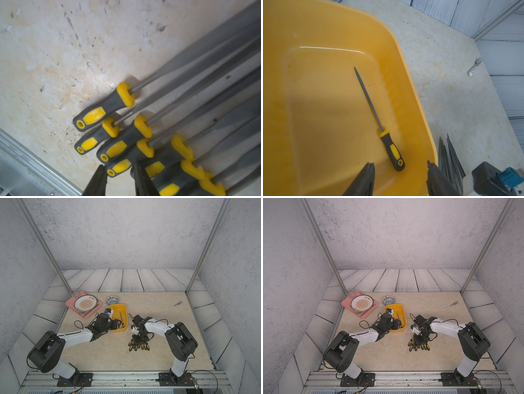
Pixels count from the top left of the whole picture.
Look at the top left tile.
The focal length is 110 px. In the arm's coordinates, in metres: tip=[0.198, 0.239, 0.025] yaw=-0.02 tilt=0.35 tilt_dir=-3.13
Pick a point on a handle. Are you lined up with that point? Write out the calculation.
Handle: pixel (122, 166)
Going straight down, the gripper lands at: (122, 164)
Offset right in the image ≈ 0.002 m
Offset up in the image ≈ 0.007 m
Image right, in the arm's axes = (cos(yaw), sin(yaw)) = (cos(-0.02), sin(-0.02)) = (1.000, -0.020)
Image up, in the arm's axes = (-sin(yaw), cos(yaw)) = (0.020, 1.000)
Move = offset right · image right + offset up · image up = 0.002 · (1.000, -0.020) + 0.007 · (0.020, 1.000) = (0.002, 0.007) m
New position = tip + move = (0.198, 0.239) + (0.002, 0.007) = (0.200, 0.246) m
Distance to move = √(0.002² + 0.007²) = 0.007 m
Lined up (within 0.02 m)? 0.007 < 0.02, so yes
